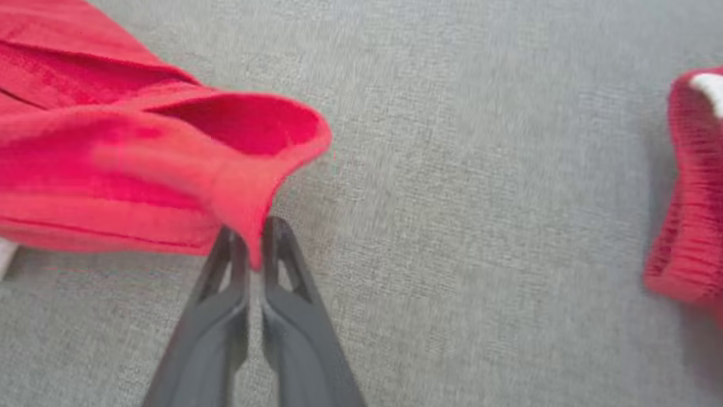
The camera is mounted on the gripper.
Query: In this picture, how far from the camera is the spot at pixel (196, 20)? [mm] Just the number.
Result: 230
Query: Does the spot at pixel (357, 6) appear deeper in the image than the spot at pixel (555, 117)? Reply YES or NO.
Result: YES.
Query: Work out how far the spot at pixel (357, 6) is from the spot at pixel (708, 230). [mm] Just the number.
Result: 174
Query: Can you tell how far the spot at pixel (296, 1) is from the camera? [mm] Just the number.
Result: 244
